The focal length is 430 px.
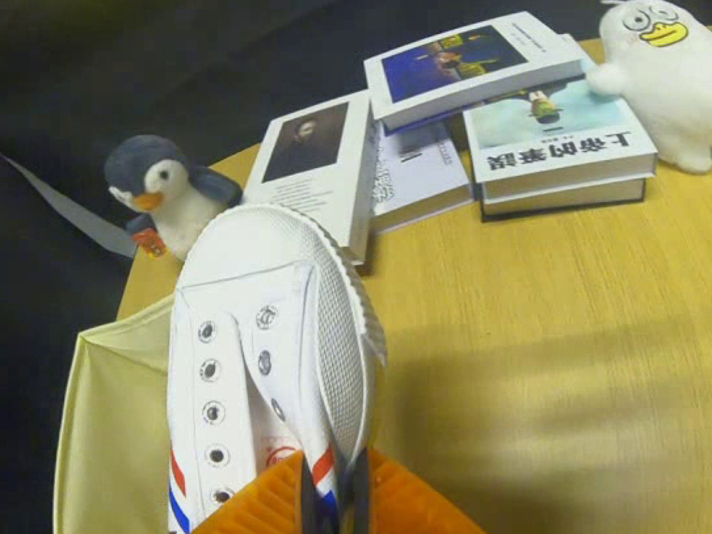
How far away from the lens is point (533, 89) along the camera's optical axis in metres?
0.399

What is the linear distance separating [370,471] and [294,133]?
21.28 inches

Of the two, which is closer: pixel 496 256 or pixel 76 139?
pixel 496 256

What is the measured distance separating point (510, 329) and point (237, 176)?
1.903ft

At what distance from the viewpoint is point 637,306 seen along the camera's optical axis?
0.307 m

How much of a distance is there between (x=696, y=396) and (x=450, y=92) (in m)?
0.399

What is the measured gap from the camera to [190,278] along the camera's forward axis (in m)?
0.166

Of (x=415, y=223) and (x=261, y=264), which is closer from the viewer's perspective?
(x=261, y=264)

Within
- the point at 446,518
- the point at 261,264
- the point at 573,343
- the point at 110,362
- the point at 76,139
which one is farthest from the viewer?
the point at 76,139

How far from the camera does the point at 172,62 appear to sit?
0.645 meters

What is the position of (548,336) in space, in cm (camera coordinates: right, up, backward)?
(16.4, -6.6, -33.6)

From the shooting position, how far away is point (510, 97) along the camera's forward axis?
0.409m

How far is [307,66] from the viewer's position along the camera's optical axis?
672mm

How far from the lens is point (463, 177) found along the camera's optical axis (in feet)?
1.422

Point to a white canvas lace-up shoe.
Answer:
(268, 350)

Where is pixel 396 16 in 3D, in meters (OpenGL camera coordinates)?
(0.070, 0.462, -0.579)

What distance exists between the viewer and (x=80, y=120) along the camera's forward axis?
73.2 centimetres

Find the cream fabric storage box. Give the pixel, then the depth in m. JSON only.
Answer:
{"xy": [113, 442], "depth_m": 0.358}

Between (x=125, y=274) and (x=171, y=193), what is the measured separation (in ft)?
2.409
